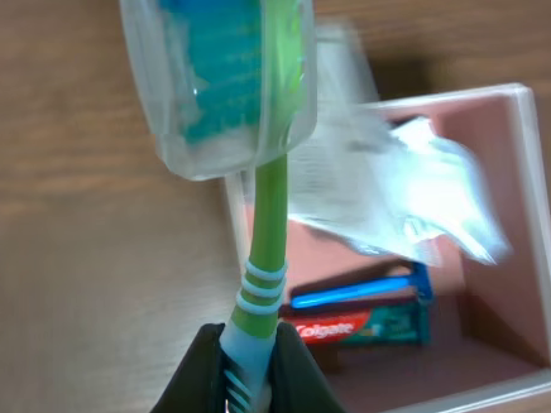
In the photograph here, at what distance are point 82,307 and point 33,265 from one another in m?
0.048

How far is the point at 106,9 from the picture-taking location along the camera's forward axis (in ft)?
0.988

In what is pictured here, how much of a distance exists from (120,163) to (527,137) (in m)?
0.278

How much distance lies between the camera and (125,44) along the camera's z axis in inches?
11.98

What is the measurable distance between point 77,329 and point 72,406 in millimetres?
59

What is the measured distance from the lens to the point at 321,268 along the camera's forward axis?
336mm

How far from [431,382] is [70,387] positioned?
263 mm

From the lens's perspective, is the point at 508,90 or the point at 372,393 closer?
the point at 508,90

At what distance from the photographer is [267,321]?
0.280 ft

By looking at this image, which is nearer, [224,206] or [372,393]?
[372,393]

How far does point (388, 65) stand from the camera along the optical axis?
346 millimetres

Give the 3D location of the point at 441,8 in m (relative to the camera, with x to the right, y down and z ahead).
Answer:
(0.140, -0.168, 0.356)

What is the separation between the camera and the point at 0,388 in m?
0.288

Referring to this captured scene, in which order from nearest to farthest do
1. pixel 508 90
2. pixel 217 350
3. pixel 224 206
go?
1. pixel 217 350
2. pixel 508 90
3. pixel 224 206

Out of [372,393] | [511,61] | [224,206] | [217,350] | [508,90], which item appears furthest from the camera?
[511,61]

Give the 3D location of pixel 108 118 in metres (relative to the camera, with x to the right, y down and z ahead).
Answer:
(-0.128, -0.068, 0.302)

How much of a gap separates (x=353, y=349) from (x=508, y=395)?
0.108 m

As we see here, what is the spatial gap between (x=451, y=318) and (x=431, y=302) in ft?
0.087

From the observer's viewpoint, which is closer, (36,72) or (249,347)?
(249,347)

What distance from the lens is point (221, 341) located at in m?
0.084

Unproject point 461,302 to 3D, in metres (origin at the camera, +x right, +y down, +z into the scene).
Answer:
(0.155, 0.081, 0.359)

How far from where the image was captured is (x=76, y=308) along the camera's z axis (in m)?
0.299

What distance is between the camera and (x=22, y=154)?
0.290 meters
